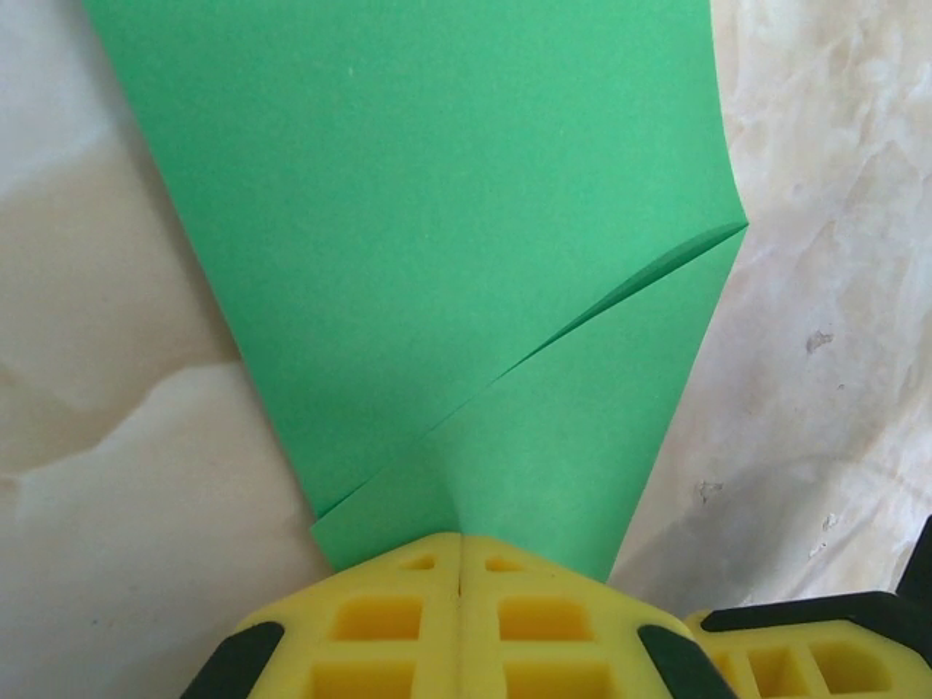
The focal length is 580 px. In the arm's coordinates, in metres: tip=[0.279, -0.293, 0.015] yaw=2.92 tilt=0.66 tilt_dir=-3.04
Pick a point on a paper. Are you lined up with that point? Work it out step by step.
Paper: pixel (437, 219)
Spot straight below the gripper: (454, 558)
Error right in the picture ≈ -0.003 m
Error up in the picture ≈ 0.055 m
Picture right, in the arm's axes = (cos(yaw), sin(yaw)) = (cos(2.92), sin(2.92)) = (-0.976, 0.220)
Picture up, in the arm's axes = (-sin(yaw), cos(yaw)) = (-0.220, -0.976)
Move = error right × picture right + error up × picture up = -0.003 × (-0.976, 0.220) + 0.055 × (-0.220, -0.976) = (-0.009, -0.054) m
Target = tip + move = (0.279, -0.293) + (-0.009, -0.054) = (0.270, -0.347) m
Length of the move = √((-0.009)² + (-0.054)²) = 0.055 m
Lined up (within 0.02 m)? 0.055 ≥ 0.02, so no
